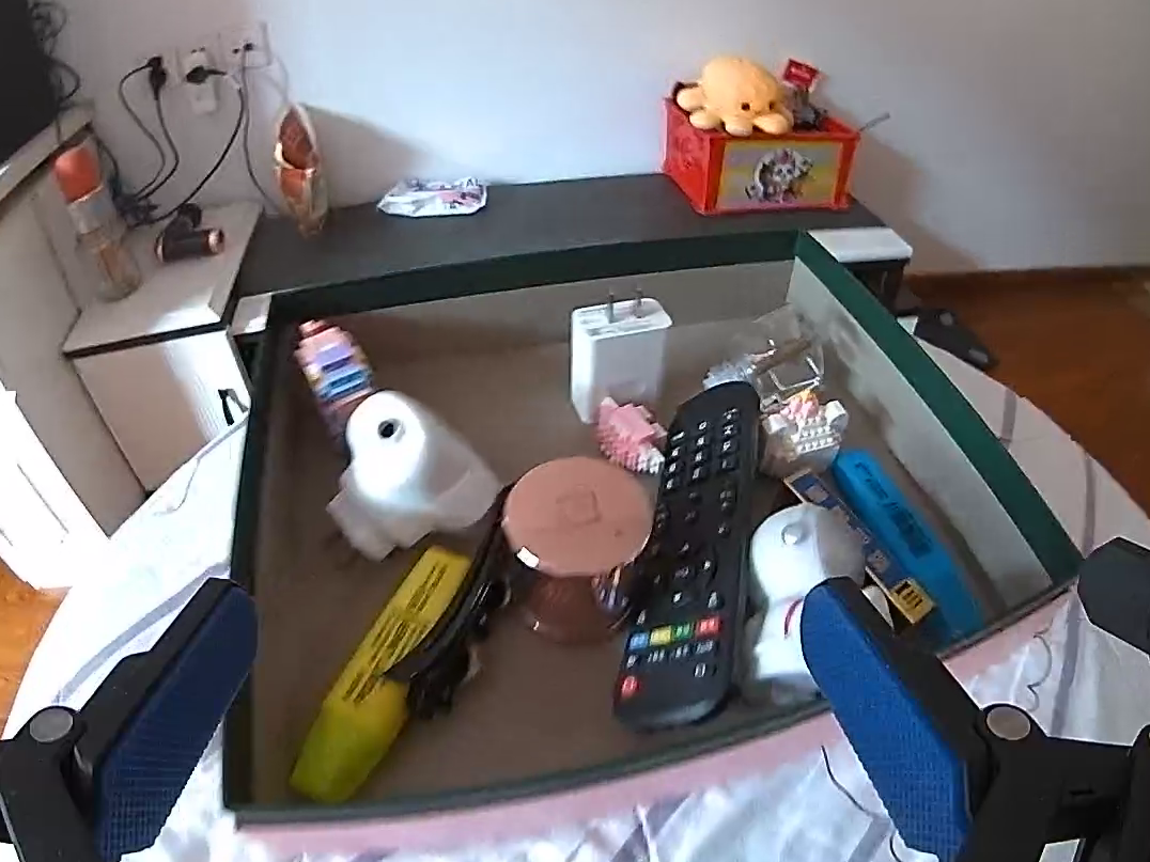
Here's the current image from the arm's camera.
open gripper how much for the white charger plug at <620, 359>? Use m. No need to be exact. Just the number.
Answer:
0.04
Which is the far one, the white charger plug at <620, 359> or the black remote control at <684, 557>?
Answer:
white charger plug
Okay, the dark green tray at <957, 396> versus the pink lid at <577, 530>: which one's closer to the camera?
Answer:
pink lid
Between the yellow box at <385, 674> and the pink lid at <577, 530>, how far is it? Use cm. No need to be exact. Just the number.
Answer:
8
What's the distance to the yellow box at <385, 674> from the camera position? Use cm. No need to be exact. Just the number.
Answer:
20
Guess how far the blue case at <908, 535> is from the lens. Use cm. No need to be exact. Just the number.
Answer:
23
